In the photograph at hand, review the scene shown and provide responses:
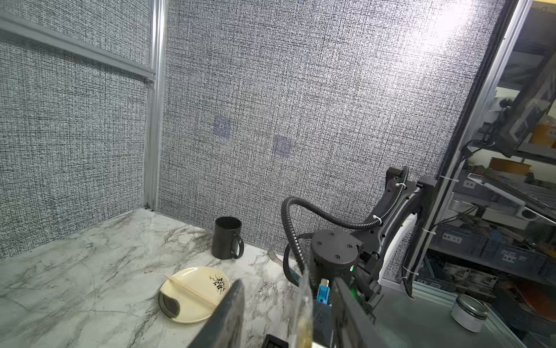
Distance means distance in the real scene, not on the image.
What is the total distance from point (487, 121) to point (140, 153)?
3.614ft

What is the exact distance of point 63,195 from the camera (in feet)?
1.733

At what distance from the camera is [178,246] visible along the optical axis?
58.2 cm

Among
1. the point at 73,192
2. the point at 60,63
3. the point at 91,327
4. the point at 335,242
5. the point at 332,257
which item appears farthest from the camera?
the point at 73,192

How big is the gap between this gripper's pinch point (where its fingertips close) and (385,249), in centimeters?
30.7

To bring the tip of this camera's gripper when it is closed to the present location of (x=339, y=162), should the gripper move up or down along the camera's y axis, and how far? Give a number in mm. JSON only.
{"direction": "up", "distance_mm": 97}

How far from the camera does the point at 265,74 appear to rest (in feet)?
2.102

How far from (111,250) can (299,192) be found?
555 millimetres

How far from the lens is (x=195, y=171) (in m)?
0.749

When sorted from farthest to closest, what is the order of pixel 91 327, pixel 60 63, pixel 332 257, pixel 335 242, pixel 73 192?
pixel 73 192
pixel 60 63
pixel 91 327
pixel 335 242
pixel 332 257

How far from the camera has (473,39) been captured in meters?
0.523

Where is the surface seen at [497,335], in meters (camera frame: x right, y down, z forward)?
(0.591, 0.411, 0.536)

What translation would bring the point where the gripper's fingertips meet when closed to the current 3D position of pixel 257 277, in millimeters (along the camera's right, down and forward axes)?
(-75, 211, 445)

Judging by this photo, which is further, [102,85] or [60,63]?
[102,85]

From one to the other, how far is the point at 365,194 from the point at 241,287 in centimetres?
62.7

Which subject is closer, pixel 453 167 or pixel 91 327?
pixel 91 327

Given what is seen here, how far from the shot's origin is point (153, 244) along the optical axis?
0.564m

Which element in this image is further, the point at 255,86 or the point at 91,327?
the point at 255,86

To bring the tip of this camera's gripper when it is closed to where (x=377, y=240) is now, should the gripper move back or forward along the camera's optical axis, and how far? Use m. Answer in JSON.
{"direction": "forward", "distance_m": 0.237}

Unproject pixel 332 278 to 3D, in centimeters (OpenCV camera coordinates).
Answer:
(5.3, 10.5, 21.6)

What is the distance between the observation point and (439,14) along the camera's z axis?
527 millimetres

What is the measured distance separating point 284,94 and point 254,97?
104 millimetres

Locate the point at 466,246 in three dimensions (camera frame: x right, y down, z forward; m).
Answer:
(1.427, 0.508, 1.522)

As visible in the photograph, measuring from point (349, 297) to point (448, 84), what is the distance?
711 mm

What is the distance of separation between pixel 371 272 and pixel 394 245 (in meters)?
0.114

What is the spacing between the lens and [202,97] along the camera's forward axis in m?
0.694

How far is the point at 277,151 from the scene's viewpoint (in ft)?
2.226
